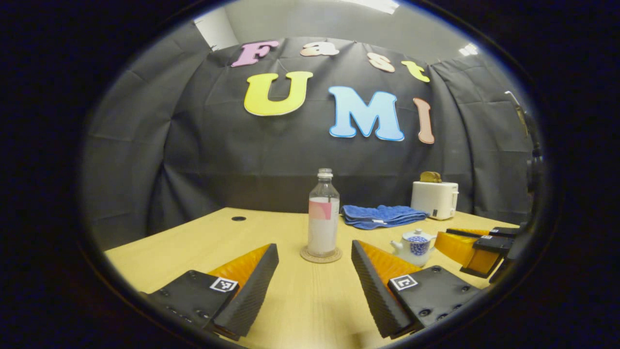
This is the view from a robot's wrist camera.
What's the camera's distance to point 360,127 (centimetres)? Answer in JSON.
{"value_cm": 63.5}
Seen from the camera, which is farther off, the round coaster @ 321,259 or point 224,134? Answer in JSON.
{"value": "point 224,134"}
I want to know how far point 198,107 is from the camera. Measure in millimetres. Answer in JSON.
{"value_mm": 630}
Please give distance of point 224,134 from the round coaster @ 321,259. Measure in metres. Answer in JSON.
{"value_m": 0.708}
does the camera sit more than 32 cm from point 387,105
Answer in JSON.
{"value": true}
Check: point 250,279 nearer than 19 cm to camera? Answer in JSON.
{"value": true}
